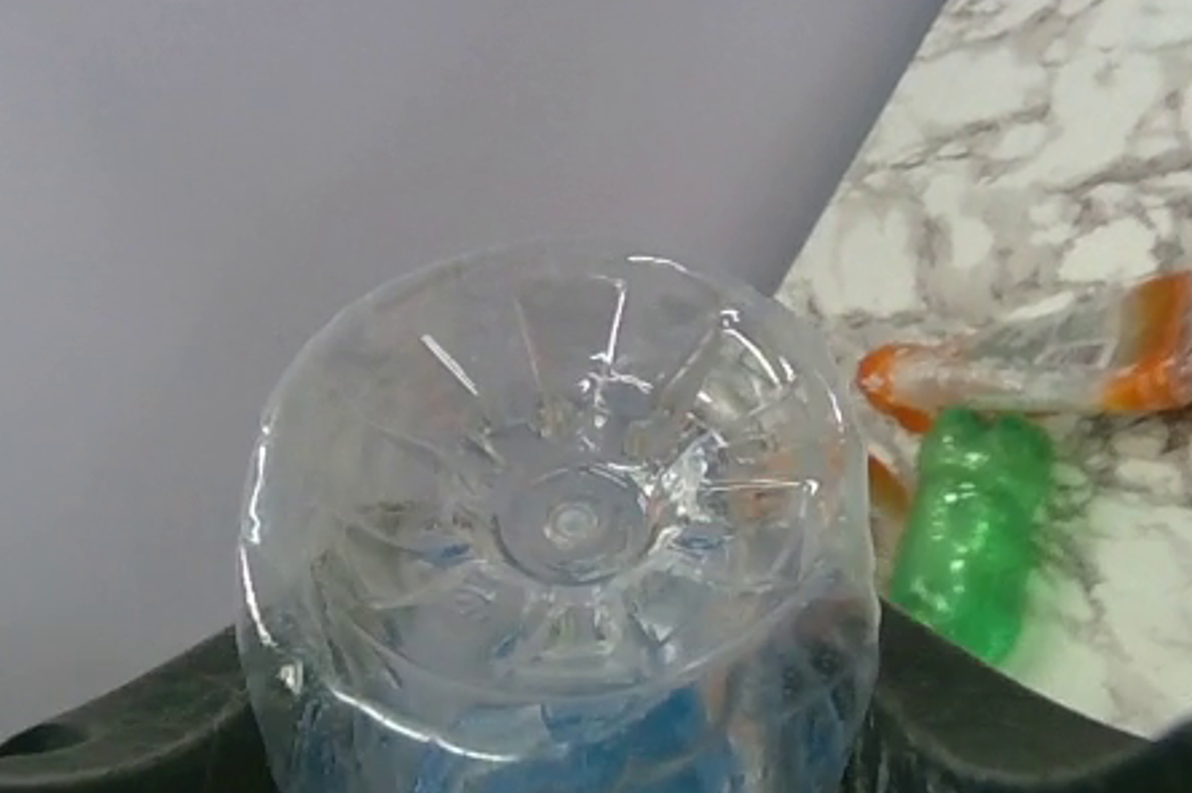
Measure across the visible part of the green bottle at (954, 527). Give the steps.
Actual size ≈ 5.9 cm
Edge pixels: (909, 517), (1037, 547)
Size in the image = √((1037 - 909)² + (547 - 517)²) = 131 px
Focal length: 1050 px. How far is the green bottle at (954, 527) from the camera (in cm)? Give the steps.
Distance = focal length × actual size / size in the image = 1050 × 5.9 / 131 = 47.3 cm
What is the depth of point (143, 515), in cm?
68.6
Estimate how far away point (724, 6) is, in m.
0.763
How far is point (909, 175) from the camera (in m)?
0.725
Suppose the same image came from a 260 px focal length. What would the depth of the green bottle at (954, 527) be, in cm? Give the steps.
Distance = focal length × actual size / size in the image = 260 × 5.9 / 131 = 11.7 cm
